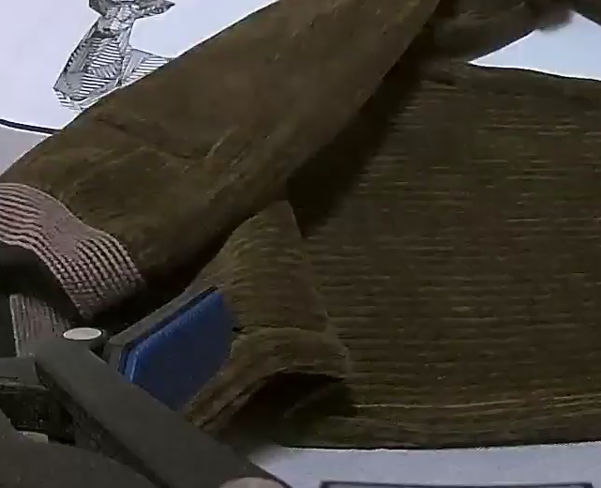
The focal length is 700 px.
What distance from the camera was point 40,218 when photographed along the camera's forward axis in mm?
323

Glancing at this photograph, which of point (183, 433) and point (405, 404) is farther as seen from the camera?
point (405, 404)

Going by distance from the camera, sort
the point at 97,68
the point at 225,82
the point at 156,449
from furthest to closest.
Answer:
the point at 97,68 → the point at 225,82 → the point at 156,449

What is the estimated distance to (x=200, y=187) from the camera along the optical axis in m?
0.345

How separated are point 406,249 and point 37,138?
0.886 feet

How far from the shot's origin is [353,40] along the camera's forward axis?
0.408m

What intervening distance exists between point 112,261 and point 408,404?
5.78 inches

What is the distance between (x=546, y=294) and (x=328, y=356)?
0.348 feet

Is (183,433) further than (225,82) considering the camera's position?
No

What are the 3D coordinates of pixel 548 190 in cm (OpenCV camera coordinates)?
(12.5, -2.6, 34.0)

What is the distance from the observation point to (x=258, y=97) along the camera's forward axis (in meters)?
0.384

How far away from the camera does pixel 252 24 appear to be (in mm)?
441

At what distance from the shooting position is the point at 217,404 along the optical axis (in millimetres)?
309

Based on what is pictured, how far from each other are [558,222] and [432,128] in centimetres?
8.8

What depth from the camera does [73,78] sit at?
483 millimetres

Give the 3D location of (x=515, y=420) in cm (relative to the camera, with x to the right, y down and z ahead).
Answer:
(9.2, 8.2, 29.8)

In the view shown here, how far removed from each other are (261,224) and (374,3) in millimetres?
176

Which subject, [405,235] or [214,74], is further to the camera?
[214,74]

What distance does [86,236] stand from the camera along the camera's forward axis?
0.319 m

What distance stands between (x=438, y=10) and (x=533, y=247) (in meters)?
0.204

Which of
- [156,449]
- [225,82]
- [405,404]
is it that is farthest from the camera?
[225,82]

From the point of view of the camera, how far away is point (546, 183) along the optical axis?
342 mm

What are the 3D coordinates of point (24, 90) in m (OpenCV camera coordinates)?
(-0.207, -0.102, 0.480)
